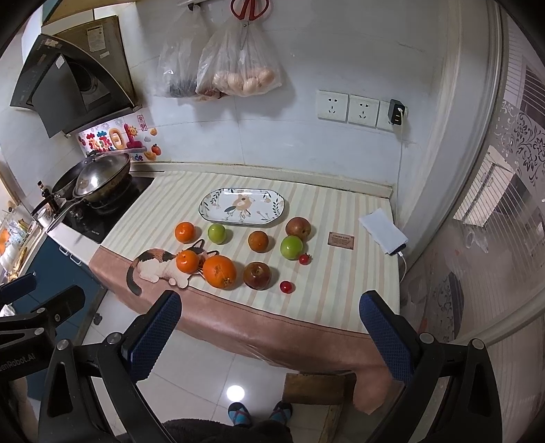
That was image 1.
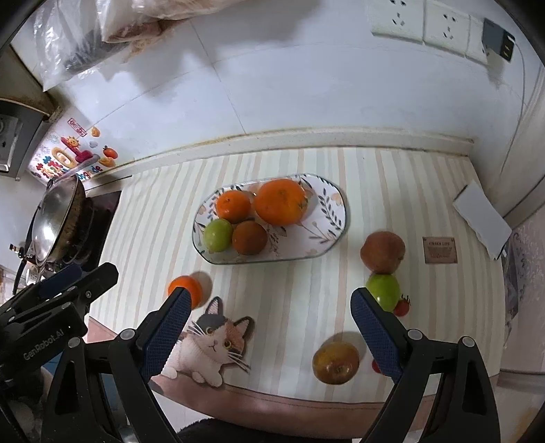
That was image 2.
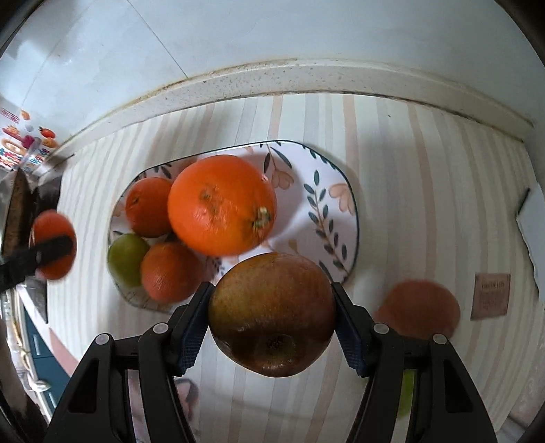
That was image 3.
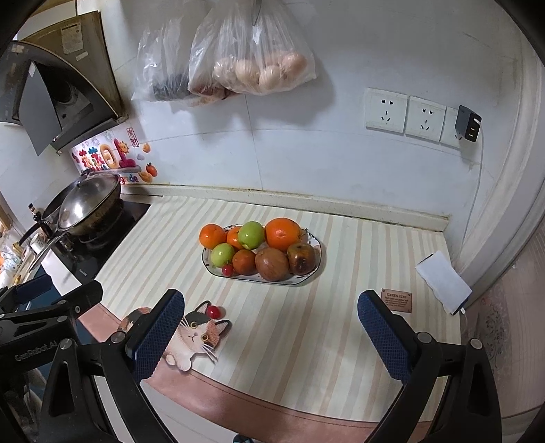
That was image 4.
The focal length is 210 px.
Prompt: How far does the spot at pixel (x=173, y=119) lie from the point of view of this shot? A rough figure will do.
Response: 523 millimeters

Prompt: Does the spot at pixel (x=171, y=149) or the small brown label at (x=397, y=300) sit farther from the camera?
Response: the spot at pixel (x=171, y=149)

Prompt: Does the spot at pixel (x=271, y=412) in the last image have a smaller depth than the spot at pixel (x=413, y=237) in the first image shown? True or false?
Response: true

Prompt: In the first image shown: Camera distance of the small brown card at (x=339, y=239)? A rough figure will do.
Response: 585 millimeters

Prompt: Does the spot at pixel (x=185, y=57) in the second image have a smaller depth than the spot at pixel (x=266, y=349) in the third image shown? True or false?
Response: false

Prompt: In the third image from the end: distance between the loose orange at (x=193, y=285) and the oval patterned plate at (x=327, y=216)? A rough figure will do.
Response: 252 millimeters

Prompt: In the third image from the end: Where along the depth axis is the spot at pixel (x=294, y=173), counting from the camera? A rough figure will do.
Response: 425 millimeters

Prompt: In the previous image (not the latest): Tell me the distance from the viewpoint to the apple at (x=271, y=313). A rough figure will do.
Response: 72 millimeters

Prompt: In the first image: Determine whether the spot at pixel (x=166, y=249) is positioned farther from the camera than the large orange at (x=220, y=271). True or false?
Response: true

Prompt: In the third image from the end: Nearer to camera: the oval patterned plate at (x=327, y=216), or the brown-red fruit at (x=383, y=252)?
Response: the brown-red fruit

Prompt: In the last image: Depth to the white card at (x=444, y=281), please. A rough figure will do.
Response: 358 millimeters

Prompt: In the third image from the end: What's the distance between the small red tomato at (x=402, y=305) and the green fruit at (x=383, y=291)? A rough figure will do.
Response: 48 millimeters

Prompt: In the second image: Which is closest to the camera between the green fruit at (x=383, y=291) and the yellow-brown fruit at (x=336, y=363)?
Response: the yellow-brown fruit

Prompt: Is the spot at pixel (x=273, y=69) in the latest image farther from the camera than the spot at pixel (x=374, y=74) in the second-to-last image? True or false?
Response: true

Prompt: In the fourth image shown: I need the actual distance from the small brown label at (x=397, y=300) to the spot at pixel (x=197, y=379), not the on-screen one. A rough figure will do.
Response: 424 millimeters

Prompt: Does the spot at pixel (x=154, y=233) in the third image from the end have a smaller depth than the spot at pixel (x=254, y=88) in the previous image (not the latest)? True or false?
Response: false

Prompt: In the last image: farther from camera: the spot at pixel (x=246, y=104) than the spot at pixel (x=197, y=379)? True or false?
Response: true

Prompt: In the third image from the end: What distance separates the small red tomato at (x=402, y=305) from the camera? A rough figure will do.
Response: 252 millimeters

